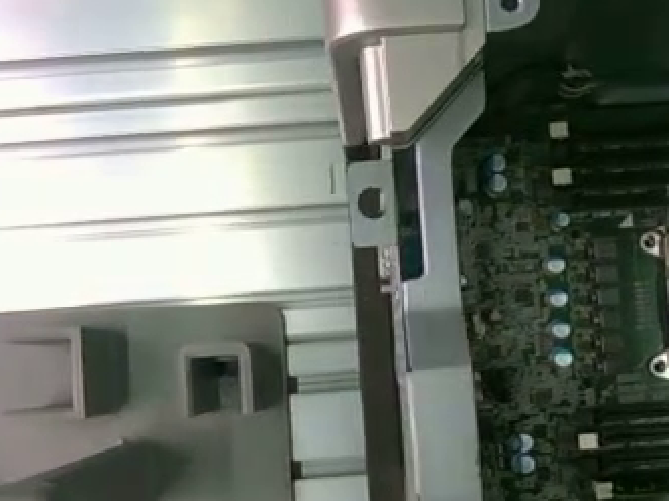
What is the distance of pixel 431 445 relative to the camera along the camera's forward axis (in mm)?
201

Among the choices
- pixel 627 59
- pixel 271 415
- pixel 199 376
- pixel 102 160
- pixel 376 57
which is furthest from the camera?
pixel 102 160

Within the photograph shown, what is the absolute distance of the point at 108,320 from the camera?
37.8 cm

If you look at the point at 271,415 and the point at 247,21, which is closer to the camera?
the point at 271,415

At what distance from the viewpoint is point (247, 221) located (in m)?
0.383

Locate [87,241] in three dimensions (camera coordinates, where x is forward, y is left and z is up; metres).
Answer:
(0.386, 0.115, 0.004)

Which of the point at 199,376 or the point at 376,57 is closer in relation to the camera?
the point at 376,57

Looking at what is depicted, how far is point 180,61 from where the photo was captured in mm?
394

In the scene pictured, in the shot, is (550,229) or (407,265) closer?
(407,265)

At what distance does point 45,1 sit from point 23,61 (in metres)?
0.031

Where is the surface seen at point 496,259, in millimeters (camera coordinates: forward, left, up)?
(357, -73, -4)

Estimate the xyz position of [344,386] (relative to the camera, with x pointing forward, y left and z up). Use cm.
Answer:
(37.1, -0.5, -6.4)

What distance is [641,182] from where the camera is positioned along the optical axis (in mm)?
355

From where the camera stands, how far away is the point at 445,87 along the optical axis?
21.5 cm

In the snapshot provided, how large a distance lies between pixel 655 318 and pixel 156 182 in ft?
0.784

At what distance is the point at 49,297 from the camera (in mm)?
383

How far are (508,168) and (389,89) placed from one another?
6.23 inches

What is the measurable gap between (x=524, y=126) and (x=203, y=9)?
0.162 meters

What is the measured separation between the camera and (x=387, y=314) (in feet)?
1.153

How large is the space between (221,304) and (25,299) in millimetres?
92

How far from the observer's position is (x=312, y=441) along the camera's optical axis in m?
0.368

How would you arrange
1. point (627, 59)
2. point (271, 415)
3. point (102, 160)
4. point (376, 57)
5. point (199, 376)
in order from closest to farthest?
point (376, 57), point (627, 59), point (199, 376), point (271, 415), point (102, 160)

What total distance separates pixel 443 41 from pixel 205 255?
7.76 inches
